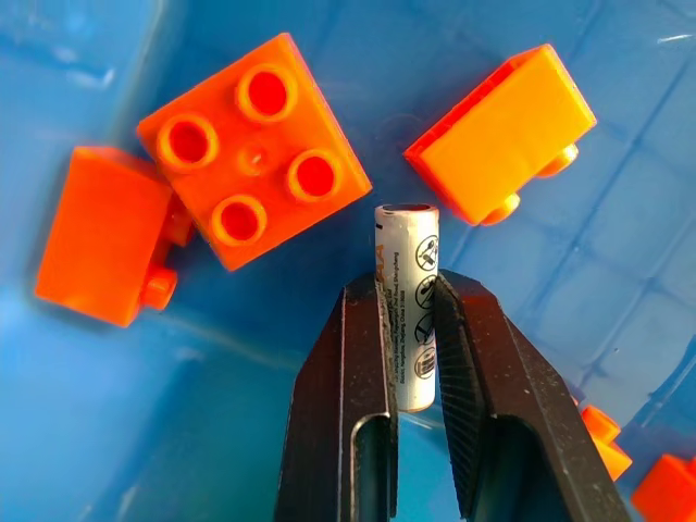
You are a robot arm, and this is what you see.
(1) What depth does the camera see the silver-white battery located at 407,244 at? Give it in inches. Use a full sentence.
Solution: The silver-white battery located at 407,244 lies at roughly 3.6 in from the camera.
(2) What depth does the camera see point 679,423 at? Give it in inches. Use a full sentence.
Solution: Point 679,423 lies at roughly 5.2 in from the camera.
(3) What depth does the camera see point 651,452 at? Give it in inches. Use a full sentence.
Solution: Point 651,452 lies at roughly 5.3 in from the camera.
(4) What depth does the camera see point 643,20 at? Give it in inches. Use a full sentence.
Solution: Point 643,20 lies at roughly 4.0 in from the camera.
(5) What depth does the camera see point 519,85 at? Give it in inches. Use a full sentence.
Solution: Point 519,85 lies at roughly 3.4 in from the camera.
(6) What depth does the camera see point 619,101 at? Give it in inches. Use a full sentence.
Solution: Point 619,101 lies at roughly 4.2 in from the camera.
